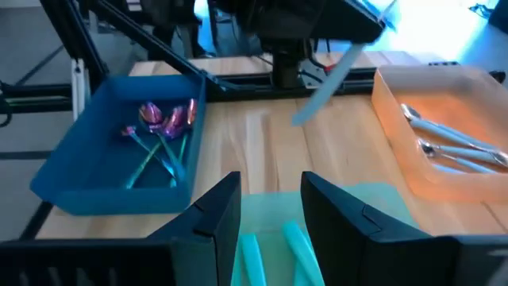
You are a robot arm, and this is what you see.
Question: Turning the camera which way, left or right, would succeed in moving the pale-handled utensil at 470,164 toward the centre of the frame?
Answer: Right.

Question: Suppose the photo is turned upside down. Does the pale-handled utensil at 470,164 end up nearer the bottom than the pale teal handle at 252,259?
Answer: Yes.

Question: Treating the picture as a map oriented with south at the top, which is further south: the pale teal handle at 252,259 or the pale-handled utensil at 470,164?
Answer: The pale-handled utensil.

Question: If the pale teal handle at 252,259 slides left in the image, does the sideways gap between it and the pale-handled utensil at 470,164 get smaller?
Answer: No.

